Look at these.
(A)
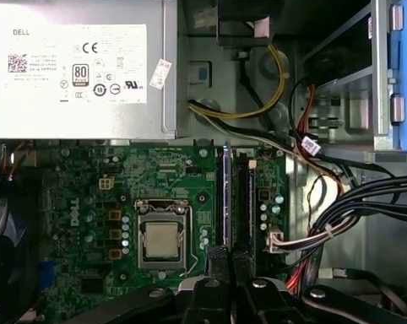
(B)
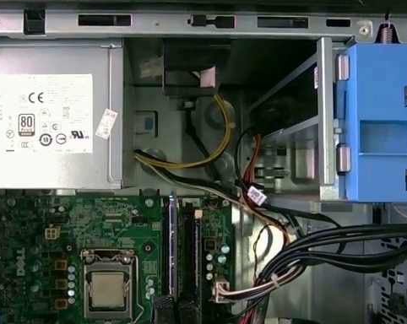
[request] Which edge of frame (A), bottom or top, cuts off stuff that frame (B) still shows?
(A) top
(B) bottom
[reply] A
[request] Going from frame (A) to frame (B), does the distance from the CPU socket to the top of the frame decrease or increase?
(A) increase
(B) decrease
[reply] A
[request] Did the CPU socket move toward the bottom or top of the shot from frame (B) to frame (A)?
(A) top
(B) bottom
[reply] A
